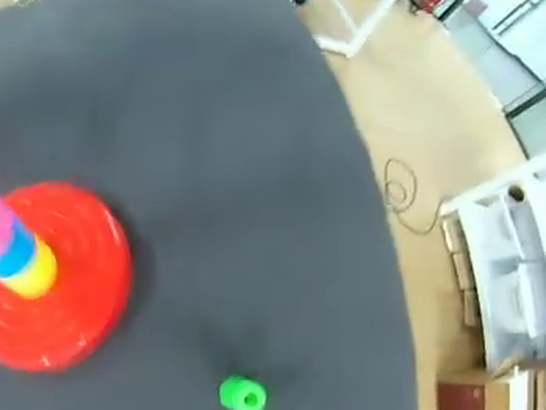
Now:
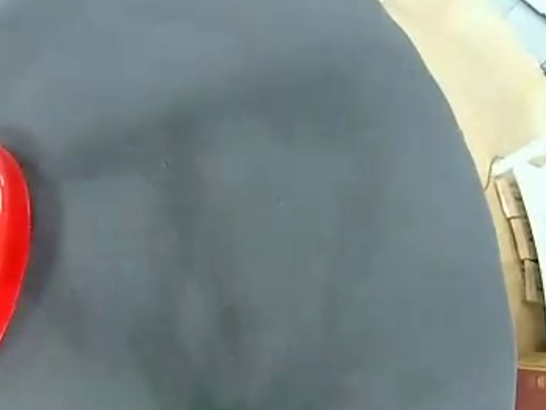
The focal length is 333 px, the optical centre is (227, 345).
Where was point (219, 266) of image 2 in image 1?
[249, 302]
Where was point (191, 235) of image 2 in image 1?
[234, 284]
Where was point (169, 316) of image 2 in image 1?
[222, 327]
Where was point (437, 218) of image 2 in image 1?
[365, 277]
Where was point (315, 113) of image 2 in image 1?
[301, 214]
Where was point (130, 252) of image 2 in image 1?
[201, 291]
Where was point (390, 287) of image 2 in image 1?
[335, 316]
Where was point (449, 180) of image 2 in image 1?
[376, 253]
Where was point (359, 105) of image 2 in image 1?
[327, 207]
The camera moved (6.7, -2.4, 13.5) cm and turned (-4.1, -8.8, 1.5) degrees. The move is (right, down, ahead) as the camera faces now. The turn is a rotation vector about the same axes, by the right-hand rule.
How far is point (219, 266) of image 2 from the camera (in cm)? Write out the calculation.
Same point in image 1: (249, 302)
Lens distortion: small
Corrected for the turn = (249, 302) rotated by (4.1, 8.8, -1.5) degrees = (300, 275)
Disparity in x = 300 - 219 = 81 px
Pixels from centre = 300 - 227 = 73 px
Depth = (focal length * move right - pixels from centre * move ahead) / disparity = (333 * 6.7 - 73 * 13.5) / 81 = (2231.1 - 985.5) / 81 = 1245.6 / 81 = 15.4 cm
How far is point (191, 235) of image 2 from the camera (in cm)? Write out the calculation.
Same point in image 1: (234, 284)
Lens distortion: too large to triangulate
Depth: about 15.3 cm
